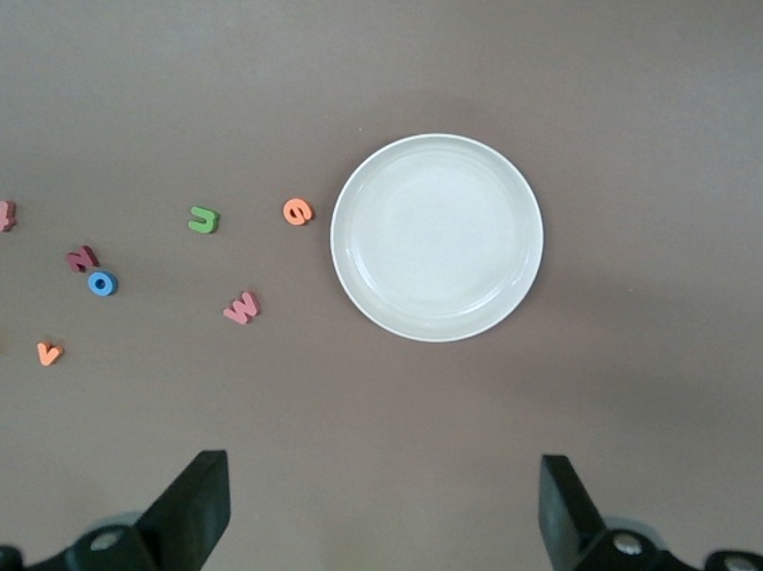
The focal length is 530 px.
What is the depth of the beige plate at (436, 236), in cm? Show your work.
Physical size ≈ 20.0 cm
Opposite edges: (330, 238), (543, 238)
Size in pixels = 543 − 330 = 213 px
Depth = focal length × physical size / size in pixels = 530 × 20.0 / 213 = 49.8 cm
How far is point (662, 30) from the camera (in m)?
0.465
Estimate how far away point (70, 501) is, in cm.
62.2
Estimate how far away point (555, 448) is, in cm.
57.4
